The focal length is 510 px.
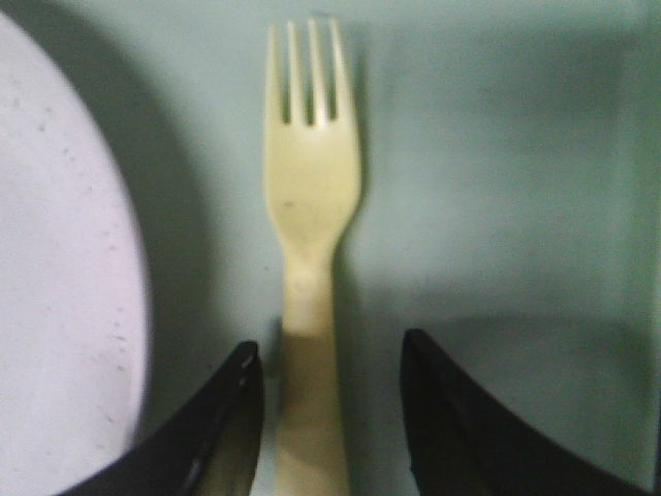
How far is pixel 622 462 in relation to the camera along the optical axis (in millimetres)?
115

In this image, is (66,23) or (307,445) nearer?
(307,445)

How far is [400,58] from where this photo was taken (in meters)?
0.132

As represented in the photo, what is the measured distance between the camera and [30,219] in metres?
0.141

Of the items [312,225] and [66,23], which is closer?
[312,225]

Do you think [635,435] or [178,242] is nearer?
[635,435]

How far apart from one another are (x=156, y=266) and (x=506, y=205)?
92mm

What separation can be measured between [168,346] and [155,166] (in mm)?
49

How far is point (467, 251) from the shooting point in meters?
0.126

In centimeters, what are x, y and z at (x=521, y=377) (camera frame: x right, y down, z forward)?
(4.6, 3.4, 12.3)

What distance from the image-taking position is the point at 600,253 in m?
0.122

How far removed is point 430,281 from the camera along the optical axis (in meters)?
0.127

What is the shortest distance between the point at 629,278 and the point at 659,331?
0.043 ft

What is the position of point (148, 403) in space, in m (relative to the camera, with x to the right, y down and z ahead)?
(-0.047, 0.044, 0.135)

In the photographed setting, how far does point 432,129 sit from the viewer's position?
0.129 m

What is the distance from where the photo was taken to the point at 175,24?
0.141m

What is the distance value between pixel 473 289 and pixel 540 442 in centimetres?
5.7

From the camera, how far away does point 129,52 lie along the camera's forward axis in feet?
0.467

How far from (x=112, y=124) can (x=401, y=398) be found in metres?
0.106

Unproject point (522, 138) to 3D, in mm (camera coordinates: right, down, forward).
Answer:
(48, -24, 126)

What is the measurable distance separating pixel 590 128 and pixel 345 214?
0.063 meters
